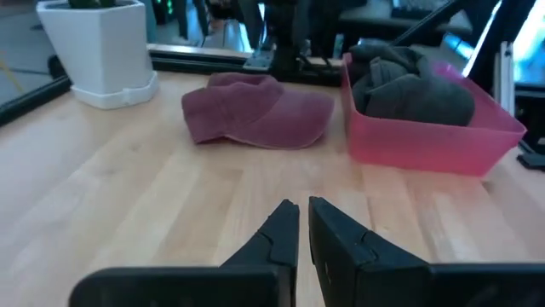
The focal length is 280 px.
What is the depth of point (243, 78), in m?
0.430
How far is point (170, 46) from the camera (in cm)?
70.1
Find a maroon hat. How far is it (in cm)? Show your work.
Position in the image: (255, 111)
Endpoints: (183, 105), (330, 116)
Apparent span = sqrt((330 - 183)**2 + (116 - 105)**2) = 147 px
Actual span ~ 19.3 cm
Distance from the camera = focal length * actual span / apparent span = 280 * 19.3 / 147 = 36.8 cm
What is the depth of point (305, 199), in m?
0.296
